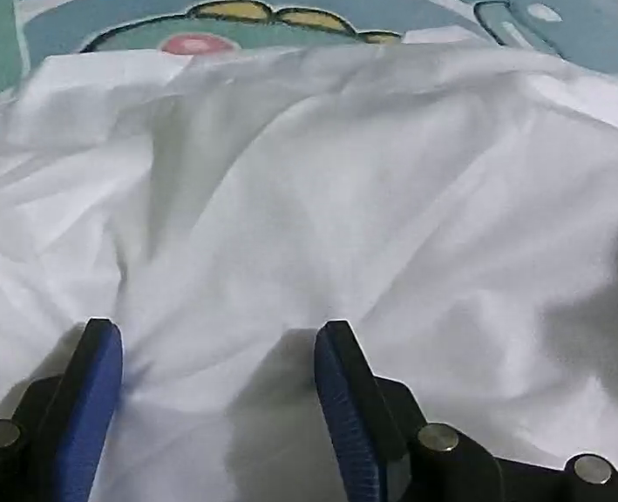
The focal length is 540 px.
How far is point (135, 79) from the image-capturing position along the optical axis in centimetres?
17.4

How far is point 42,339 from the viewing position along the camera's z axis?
0.113 m

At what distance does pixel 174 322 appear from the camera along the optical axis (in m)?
0.122

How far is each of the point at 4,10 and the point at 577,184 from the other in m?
0.257

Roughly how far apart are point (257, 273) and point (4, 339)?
63 millimetres

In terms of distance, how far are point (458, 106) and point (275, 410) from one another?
10.4 cm

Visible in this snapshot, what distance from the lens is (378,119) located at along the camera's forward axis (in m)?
0.154

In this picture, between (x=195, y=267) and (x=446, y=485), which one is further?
(x=195, y=267)

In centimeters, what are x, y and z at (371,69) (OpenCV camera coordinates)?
(2.3, -6.1, 17.5)

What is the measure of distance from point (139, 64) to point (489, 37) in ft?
0.695

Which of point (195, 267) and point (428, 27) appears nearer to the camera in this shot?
point (195, 267)

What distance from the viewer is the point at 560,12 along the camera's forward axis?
13.49 inches

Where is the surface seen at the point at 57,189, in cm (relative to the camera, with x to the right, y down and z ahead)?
(-6.8, -1.6, 13.5)

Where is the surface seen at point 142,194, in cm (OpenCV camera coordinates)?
(-4.5, -1.5, 14.1)

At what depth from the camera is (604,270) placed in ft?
0.470

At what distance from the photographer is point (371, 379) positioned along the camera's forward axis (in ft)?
0.323

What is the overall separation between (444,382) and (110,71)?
149mm

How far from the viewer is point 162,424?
11.0cm

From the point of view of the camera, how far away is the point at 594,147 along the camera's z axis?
0.518 feet

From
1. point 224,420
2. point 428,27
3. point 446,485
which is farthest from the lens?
point 428,27

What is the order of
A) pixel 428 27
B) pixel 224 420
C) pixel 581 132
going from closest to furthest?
1. pixel 224 420
2. pixel 581 132
3. pixel 428 27

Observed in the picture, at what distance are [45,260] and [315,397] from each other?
7.5 cm

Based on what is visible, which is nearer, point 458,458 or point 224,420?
point 458,458
